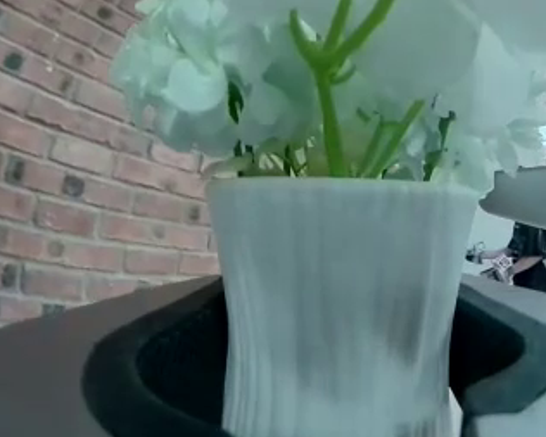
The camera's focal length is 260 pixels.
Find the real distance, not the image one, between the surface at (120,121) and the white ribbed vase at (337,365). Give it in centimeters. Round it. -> About 59 centimeters, straight-line.
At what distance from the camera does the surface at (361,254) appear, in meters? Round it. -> 0.06 meters from the camera.
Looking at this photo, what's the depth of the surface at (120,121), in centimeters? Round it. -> About 50 centimeters.
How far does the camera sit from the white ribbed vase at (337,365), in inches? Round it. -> 3 inches or so.
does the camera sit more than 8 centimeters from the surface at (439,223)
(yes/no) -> no
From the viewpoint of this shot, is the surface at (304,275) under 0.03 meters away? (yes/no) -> no
